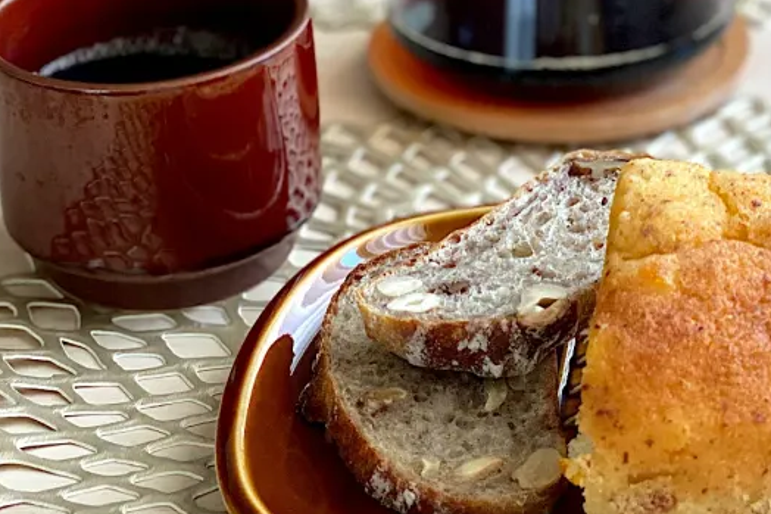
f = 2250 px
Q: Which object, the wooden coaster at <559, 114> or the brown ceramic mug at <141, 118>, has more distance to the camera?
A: Comparing the brown ceramic mug at <141, 118> and the wooden coaster at <559, 114>, the more distant object is the wooden coaster.
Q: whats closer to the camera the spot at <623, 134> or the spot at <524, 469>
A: In this photo, of the spot at <623, 134> and the spot at <524, 469>, the one closer to the camera is the spot at <524, 469>.
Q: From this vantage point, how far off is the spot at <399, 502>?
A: Relative to the camera, the spot at <399, 502> sits at a depth of 0.525 m.
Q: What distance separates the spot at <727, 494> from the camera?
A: Seen from the camera, the spot at <727, 494> lies at a depth of 0.501 m.
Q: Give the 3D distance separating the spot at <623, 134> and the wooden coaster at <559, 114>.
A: Measured in 3D, the distance from the spot at <623, 134> to the wooden coaster at <559, 114> is 0.020 m.
